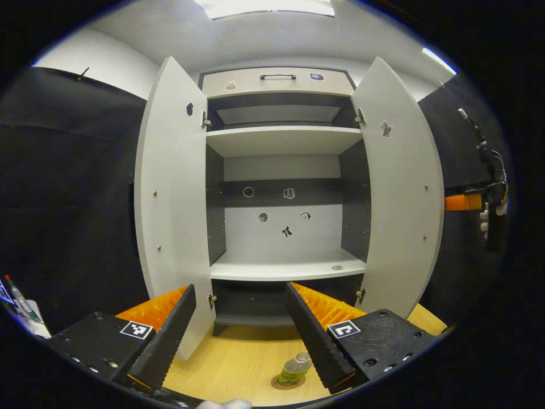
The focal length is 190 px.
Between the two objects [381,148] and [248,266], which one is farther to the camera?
[248,266]

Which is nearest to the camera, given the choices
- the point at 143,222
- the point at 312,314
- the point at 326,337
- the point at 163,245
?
the point at 326,337

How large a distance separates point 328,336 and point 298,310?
4.6 centimetres

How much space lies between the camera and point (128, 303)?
24.79 inches

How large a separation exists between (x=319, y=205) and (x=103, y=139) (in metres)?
1.017

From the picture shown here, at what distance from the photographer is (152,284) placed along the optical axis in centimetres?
20.5

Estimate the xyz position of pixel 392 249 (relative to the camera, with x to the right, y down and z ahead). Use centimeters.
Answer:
(27.8, 11.1, 33.9)

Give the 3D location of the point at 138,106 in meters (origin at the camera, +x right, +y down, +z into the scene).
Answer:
(-0.703, -0.632, 0.665)

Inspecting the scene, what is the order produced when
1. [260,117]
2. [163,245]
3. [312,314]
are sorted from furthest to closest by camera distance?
[260,117] > [163,245] > [312,314]

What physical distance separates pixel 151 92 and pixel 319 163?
625 millimetres

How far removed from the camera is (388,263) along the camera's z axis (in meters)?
0.349

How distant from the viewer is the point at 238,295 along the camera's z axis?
650mm

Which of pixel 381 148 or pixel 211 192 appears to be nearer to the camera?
pixel 381 148

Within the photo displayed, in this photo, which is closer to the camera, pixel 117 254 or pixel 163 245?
pixel 163 245

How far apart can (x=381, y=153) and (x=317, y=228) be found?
1.401 feet

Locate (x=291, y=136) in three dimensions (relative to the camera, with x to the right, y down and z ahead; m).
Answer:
(0.059, -0.218, 0.485)

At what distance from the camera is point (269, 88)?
0.435 m

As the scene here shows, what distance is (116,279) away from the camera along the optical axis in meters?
0.596

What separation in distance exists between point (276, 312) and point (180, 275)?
40.0cm

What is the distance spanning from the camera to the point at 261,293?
0.670 meters

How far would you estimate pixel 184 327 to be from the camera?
92 millimetres

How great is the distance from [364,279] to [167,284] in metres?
0.506

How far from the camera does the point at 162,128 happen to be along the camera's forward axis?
246mm
